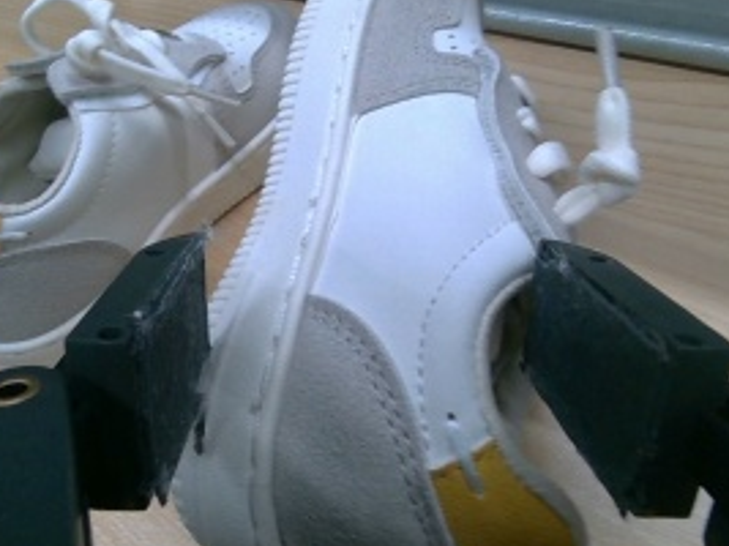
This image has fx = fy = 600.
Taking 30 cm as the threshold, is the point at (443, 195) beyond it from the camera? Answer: No.
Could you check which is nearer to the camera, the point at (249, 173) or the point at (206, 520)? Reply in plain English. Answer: the point at (206, 520)
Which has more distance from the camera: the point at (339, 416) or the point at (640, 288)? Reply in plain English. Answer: The point at (339, 416), by depth.
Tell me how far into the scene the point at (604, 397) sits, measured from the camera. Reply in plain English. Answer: 8.0 cm.
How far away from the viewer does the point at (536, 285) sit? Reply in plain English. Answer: About 9.9 cm from the camera.
